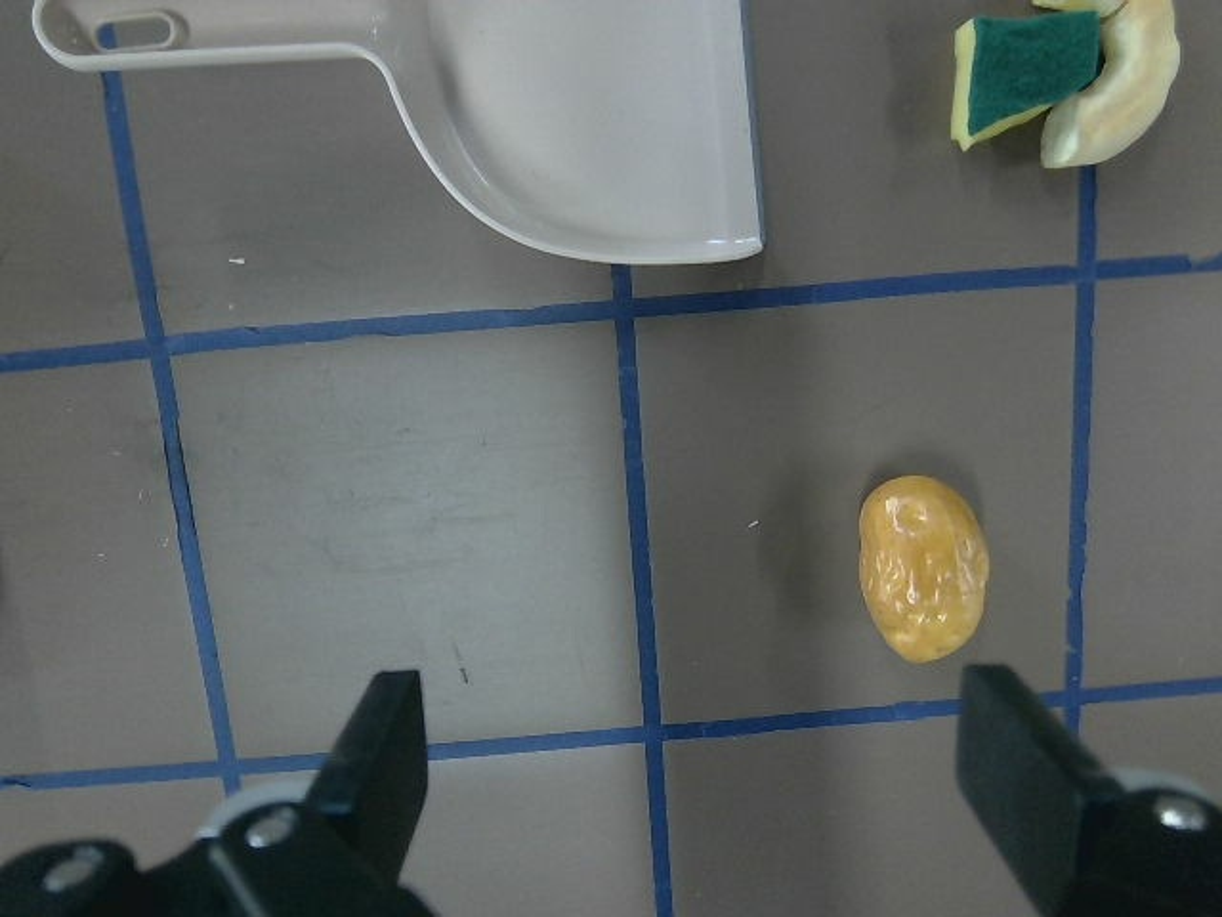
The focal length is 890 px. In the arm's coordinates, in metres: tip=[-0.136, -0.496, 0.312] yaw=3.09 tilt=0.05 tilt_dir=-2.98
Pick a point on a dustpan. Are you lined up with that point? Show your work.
Dustpan: at (573, 115)
Going straight down, the gripper lands at: (632, 413)
Offset right in the picture: about -0.027 m
Offset up in the picture: about 0.148 m
Picture right, in the arm's axes = (cos(yaw), sin(yaw)) = (cos(3.09), sin(3.09)) = (-0.999, 0.052)
Picture up, in the arm's axes = (-sin(yaw), cos(yaw)) = (-0.052, -0.999)
Move = offset right * picture right + offset up * picture up = -0.027 * (-0.999, 0.052) + 0.148 * (-0.052, -0.999) = (0.019, -0.149) m
New position = tip + move = (-0.136, -0.496) + (0.019, -0.149) = (-0.117, -0.645) m
Distance to move = sqrt(0.019^2 + (-0.149)^2) = 0.150 m
Lined up (within 0.02 m)? 0.150 >= 0.02, so no
